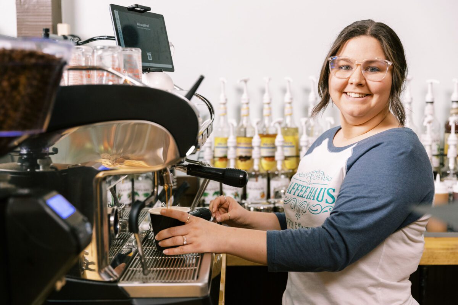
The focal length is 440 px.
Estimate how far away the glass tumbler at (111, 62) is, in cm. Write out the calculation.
Endpoints: (108, 45), (108, 84)
True span ~ 7.7 cm
Span in pixels = 84 - 45 = 39 px
Depth = focal length * true span / span in pixels = 440 * 7.7 / 39 = 86.9 cm
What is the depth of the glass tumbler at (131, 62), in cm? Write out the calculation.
Endpoints: (131, 47), (133, 77)
True span ~ 6.2 cm
Span in pixels = sqrt((133 - 131)**2 + (77 - 47)**2) = 30 px
Depth = focal length * true span / span in pixels = 440 * 6.2 / 30 = 90.9 cm
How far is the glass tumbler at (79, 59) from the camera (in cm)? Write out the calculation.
Endpoints: (78, 45), (78, 84)
True span ~ 7.7 cm
Span in pixels = 84 - 45 = 39 px
Depth = focal length * true span / span in pixels = 440 * 7.7 / 39 = 86.9 cm
